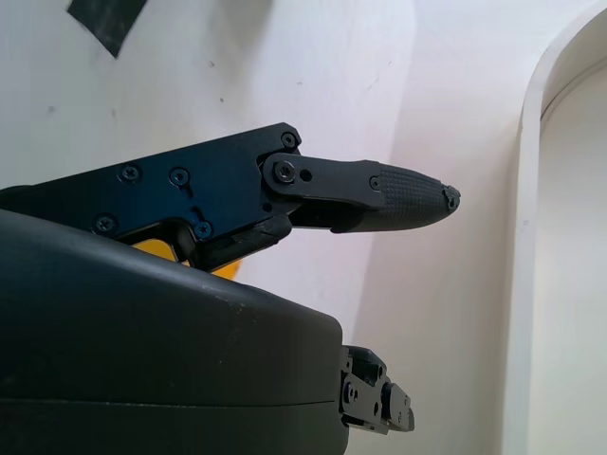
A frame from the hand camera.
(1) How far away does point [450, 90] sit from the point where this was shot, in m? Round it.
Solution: It's 1.00 metres away.
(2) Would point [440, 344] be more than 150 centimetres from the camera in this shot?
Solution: Nope.
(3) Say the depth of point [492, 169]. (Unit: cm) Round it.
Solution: Depth: 88 centimetres.
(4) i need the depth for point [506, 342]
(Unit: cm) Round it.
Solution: 62 centimetres from the camera.
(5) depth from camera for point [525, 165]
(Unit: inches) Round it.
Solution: Maybe 27 inches.
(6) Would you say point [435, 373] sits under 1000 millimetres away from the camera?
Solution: Yep.
